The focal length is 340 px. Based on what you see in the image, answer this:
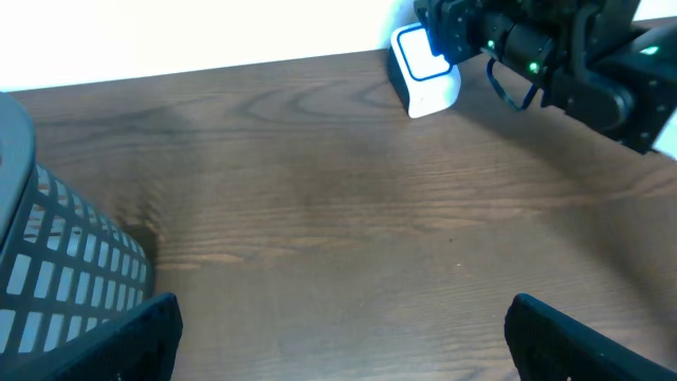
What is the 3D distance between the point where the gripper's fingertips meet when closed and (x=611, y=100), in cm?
25.5

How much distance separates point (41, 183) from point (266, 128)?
0.339m

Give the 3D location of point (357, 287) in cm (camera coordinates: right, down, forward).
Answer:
(2.2, 12.9, 46.1)

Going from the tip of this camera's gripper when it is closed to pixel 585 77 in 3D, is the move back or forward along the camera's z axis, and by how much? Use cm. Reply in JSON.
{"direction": "forward", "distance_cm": 15.6}

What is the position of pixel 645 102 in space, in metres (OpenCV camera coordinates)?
(0.206, -0.060, 0.230)

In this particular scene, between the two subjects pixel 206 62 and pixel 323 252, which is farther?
pixel 206 62

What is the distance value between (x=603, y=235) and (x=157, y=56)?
754mm

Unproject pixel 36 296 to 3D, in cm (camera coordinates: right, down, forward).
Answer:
(-21.9, 7.6, 24.4)

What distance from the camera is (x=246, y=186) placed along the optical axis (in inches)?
20.49

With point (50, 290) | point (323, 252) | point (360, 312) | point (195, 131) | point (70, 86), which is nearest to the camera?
point (50, 290)

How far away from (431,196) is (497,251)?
120 mm

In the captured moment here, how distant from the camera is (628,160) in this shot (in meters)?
0.542

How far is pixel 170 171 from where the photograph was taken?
1.740 feet

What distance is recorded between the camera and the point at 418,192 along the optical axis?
0.517 metres

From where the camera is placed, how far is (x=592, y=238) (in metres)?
0.489

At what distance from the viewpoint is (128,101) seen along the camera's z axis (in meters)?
0.584

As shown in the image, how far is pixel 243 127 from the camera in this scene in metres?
0.563

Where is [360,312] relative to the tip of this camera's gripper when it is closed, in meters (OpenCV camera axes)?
(0.026, 0.125, 0.353)

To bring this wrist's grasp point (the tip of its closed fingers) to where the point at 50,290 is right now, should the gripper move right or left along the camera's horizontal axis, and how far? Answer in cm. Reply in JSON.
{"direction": "left", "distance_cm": 21.9}

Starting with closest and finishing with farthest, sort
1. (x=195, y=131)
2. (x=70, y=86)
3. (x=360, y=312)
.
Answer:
(x=360, y=312) → (x=195, y=131) → (x=70, y=86)

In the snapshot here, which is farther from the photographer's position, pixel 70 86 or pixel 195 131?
pixel 70 86

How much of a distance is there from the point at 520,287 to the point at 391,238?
0.604ft

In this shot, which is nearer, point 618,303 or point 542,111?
point 618,303

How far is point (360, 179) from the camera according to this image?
1.725 ft

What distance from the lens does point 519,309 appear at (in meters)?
0.091

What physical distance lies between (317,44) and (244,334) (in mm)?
479

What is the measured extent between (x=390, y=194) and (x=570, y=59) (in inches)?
11.63
